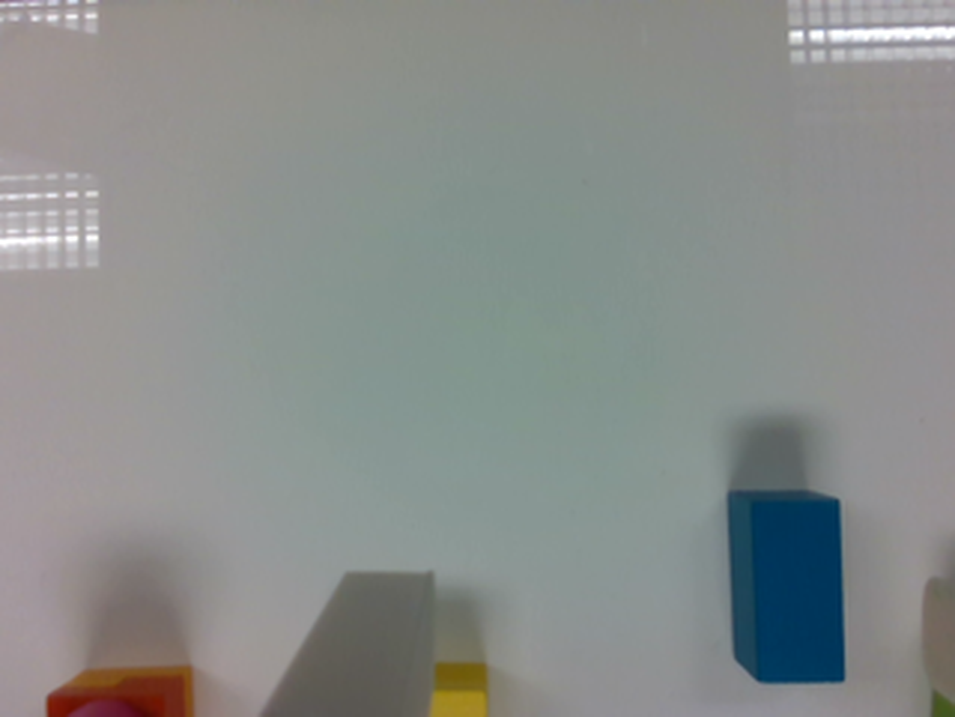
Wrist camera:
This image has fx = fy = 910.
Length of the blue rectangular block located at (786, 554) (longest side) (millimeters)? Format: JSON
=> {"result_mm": 61}
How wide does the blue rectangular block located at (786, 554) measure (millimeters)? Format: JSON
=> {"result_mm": 36}
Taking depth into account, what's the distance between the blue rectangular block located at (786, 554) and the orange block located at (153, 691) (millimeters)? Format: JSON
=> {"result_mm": 215}
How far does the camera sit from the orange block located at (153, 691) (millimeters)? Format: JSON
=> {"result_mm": 308}
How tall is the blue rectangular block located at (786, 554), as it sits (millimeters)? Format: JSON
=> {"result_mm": 29}
